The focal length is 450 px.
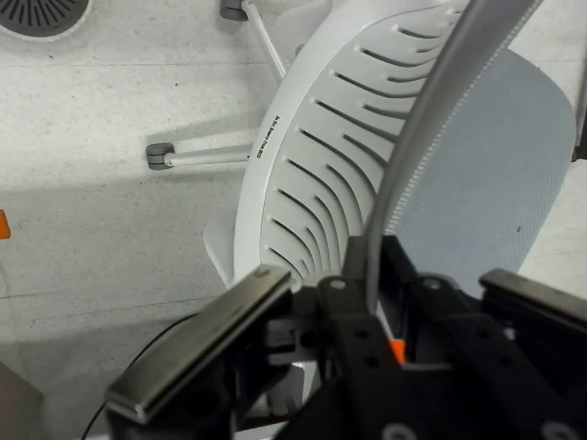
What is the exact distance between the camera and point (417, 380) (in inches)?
3.64

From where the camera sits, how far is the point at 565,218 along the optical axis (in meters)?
1.44

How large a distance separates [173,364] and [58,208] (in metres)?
1.10

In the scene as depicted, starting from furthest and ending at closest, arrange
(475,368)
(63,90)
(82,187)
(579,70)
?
(579,70) → (82,187) → (63,90) → (475,368)

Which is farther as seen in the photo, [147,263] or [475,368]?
[147,263]

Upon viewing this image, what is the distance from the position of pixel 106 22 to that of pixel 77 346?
2.645ft

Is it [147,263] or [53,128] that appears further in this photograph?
[147,263]

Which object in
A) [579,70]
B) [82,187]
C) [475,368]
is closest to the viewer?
[475,368]

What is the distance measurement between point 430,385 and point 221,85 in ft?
3.45

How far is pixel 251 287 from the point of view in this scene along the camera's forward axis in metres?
0.13

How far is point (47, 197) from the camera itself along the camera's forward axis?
3.428 ft

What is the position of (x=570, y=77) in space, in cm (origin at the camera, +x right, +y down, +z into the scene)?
(79.5, -41.0, 128.6)

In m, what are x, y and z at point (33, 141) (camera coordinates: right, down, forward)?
(-0.580, -0.175, 1.001)

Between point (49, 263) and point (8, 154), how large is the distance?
0.891 feet

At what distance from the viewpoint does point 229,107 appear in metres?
1.08

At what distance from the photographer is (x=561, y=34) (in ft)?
4.04

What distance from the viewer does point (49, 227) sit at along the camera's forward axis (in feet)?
3.50

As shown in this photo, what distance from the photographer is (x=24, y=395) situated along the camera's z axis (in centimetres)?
114.1

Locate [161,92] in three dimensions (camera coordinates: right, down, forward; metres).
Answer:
(-0.304, -0.295, 1.036)

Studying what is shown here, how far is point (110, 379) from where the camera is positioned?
48.58 inches

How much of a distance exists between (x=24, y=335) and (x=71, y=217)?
0.34 m

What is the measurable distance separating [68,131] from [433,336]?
1077 millimetres
